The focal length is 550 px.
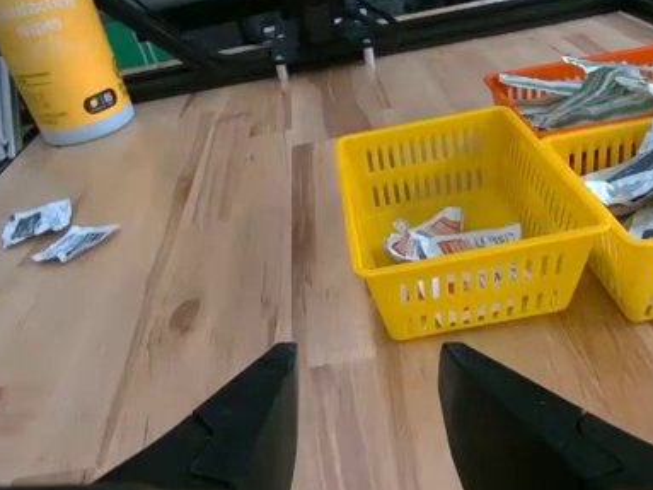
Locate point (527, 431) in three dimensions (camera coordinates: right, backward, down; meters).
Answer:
(0.025, -0.069, 0.023)

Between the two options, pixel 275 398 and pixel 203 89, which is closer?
pixel 275 398

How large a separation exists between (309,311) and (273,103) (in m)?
0.359

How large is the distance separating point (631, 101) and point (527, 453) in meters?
0.321

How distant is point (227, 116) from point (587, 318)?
0.440 metres

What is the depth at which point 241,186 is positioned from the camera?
0.459m

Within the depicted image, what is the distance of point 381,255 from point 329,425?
127 millimetres

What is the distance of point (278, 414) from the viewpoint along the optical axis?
0.080 meters

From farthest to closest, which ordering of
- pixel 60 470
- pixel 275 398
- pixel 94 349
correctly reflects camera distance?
1. pixel 94 349
2. pixel 60 470
3. pixel 275 398

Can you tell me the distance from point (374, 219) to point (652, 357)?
18.7 centimetres

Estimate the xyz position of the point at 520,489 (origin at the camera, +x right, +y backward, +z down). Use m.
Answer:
(0.025, -0.071, 0.032)

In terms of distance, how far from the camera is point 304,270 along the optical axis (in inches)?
13.73

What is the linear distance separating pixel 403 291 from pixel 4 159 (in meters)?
0.542

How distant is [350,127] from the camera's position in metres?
0.526

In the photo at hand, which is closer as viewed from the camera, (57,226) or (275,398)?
(275,398)

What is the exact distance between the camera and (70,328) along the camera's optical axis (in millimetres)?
340

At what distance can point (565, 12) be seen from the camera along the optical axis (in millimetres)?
690

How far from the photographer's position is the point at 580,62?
15.66 inches

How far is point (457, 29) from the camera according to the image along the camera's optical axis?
0.691 meters

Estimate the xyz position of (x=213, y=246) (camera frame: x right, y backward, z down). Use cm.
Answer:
(-7.9, -39.0, 0.1)

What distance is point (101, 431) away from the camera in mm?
267

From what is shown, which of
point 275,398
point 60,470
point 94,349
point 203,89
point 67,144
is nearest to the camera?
point 275,398

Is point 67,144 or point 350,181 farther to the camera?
point 67,144
